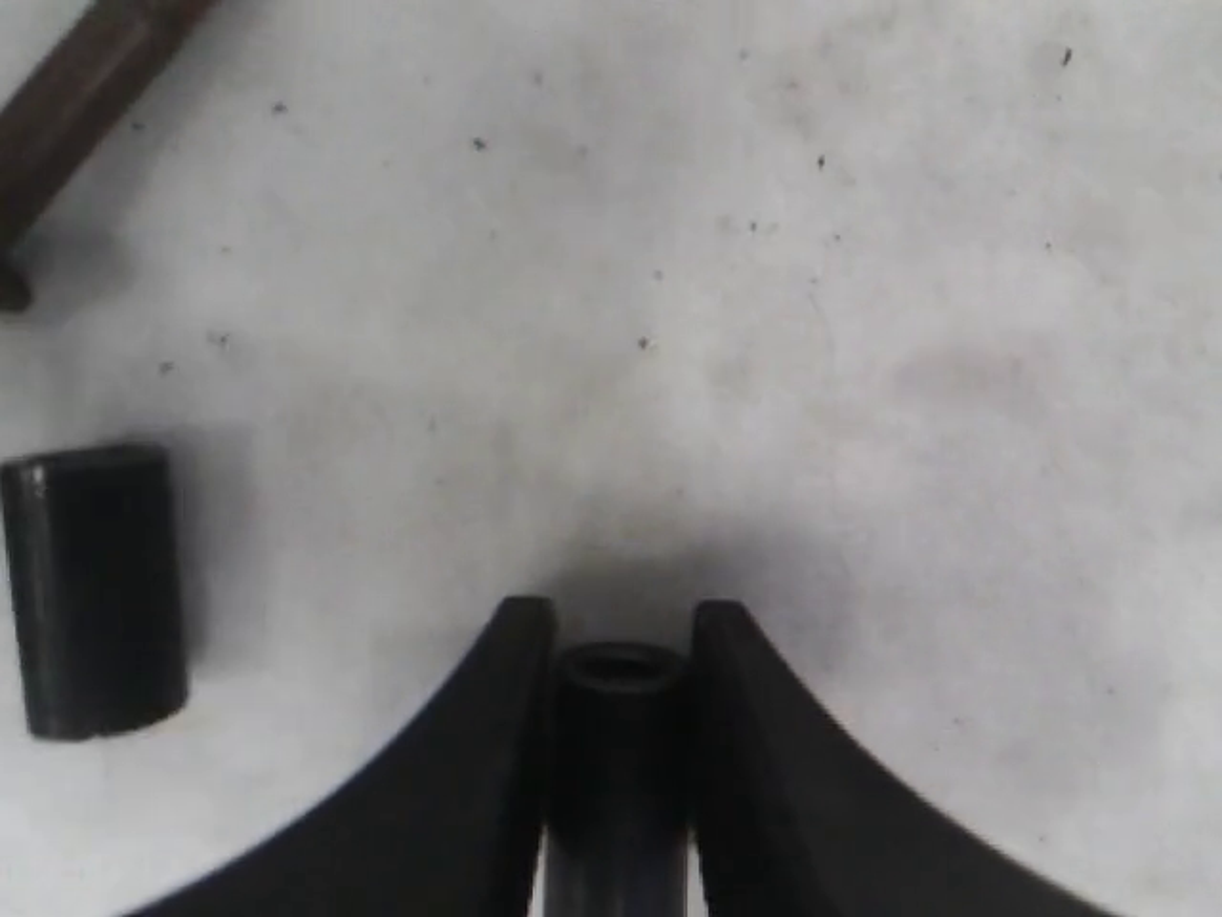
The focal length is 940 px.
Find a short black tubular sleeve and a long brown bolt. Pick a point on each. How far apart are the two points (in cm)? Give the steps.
Short black tubular sleeve: pixel (619, 763), depth ≈ 10.3 cm
Long brown bolt: pixel (77, 98), depth ≈ 10.6 cm
Difference in the image plane ≈ 9.5 cm
Depth difference = 10.6 − 10.3 = 0.3 cm
Total distance = √(difference in the image plane² + depth difference²) = √(9.5² + 0.3²) = 9.5 cm
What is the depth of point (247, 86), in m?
0.115
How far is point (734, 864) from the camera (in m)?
0.089
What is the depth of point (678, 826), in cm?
10.6
